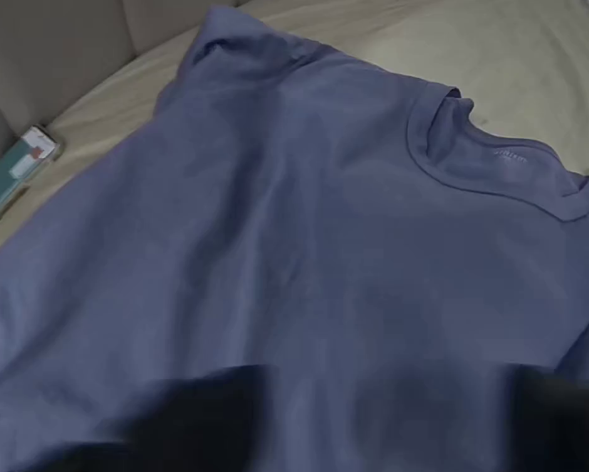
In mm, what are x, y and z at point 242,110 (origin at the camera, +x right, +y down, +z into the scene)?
(-39, -87, 242)

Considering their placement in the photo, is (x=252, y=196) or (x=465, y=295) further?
(x=252, y=196)

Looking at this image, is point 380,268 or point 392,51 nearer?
point 380,268

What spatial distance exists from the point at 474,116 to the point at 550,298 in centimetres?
17.4

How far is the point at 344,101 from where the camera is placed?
245 mm

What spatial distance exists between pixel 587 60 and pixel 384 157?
0.397 meters

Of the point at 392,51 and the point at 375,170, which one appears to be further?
the point at 392,51

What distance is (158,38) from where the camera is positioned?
365 mm

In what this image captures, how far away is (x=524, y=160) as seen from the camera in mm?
212

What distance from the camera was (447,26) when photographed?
0.363m

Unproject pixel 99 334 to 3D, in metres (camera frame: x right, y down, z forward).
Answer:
(-0.104, 0.051, 0.169)

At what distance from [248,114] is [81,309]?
0.163 meters

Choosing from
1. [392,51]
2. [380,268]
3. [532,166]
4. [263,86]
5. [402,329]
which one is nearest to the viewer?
[402,329]

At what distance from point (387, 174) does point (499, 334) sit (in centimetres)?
11.7

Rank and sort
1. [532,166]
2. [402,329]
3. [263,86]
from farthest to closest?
[263,86] → [532,166] → [402,329]

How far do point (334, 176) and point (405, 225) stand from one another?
5.4 cm

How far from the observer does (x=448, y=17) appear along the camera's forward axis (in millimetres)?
377

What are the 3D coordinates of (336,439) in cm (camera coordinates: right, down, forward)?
(1.3, 8.6, 13.6)

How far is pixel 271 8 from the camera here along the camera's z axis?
0.402 m

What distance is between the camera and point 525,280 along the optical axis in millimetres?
166

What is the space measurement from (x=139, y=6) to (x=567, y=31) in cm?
60.3

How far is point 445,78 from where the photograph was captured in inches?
11.57

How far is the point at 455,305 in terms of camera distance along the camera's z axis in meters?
0.164
